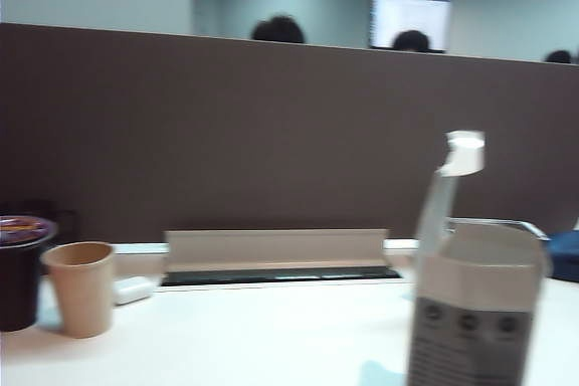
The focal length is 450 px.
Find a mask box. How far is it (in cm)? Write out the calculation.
Location: (471, 352)
Edge pixels: (414, 304), (534, 314)
Size in pixels = sqrt((534 - 414)^2 + (314 - 304)^2) = 120 px
True size ≈ 7.3 cm
Depth = focal length * true size / size in pixels = 450 * 7.3 / 120 = 27.4 cm
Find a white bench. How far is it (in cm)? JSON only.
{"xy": [222, 363], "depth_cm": 49.2}
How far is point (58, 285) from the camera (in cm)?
49.4
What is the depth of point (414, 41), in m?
2.447
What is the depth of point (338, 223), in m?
0.821
